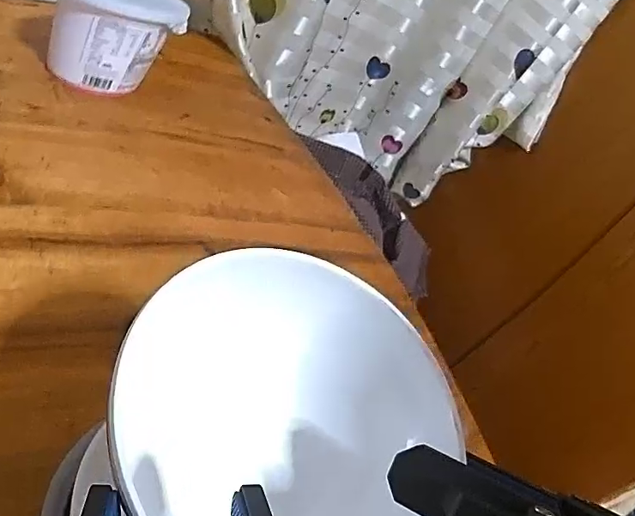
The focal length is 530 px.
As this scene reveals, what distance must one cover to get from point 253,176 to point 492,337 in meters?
0.77

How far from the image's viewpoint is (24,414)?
0.647 feet

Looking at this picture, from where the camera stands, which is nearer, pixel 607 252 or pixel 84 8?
pixel 84 8

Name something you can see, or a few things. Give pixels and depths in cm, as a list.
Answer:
- tub [111,33]: 37.2 cm
- tilted plate [287,410]: 17.3 cm

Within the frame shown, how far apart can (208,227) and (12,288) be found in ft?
0.50

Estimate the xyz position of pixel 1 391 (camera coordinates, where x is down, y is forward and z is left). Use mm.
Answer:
(56, 197, 139)

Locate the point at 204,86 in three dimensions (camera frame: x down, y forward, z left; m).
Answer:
(-0.186, 0.535, 0.109)

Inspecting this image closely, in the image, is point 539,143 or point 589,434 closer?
point 589,434

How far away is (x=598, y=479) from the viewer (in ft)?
2.83

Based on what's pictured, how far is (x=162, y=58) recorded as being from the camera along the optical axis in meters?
0.54

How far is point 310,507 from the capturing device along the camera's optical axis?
0.16 m

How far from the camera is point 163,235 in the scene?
0.33 m

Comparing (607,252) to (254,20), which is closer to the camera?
(254,20)

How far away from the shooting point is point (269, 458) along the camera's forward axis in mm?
163

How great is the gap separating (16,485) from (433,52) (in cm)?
94.3

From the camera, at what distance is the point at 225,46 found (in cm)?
67.0

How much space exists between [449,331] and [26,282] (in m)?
0.99

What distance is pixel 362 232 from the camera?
49.1 cm
